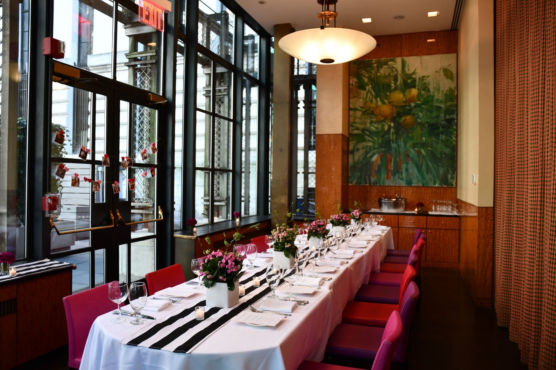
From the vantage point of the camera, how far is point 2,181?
142 inches

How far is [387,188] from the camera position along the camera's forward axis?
8.87m

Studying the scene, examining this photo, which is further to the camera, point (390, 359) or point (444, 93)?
point (444, 93)

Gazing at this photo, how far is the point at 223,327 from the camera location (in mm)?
2236

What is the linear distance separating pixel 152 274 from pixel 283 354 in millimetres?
1514

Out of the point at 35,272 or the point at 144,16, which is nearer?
the point at 35,272

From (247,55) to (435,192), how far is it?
4.72 m

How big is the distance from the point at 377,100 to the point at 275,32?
2.54 meters

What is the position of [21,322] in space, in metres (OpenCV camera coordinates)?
(-2.01, 1.08, 3.25)

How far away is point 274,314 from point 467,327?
10.6 ft

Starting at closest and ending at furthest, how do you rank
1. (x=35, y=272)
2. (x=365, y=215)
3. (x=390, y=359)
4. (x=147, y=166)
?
(x=390, y=359)
(x=35, y=272)
(x=147, y=166)
(x=365, y=215)

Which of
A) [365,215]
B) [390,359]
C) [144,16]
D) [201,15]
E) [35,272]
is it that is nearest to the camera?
[390,359]

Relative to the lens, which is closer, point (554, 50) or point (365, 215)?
point (554, 50)

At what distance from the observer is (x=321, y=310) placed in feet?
8.99

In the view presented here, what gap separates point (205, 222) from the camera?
6.77 m

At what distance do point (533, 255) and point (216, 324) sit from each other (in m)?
2.84

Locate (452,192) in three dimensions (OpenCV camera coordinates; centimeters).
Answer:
(356, 15, 844)

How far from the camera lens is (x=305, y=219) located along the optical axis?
8320 millimetres

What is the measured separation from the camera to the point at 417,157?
28.0 ft

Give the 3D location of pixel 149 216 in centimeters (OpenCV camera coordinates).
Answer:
(-169, 42, 546)

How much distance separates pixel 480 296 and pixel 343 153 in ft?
12.9

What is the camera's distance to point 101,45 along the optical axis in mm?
4664

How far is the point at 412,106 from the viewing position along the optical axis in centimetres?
857
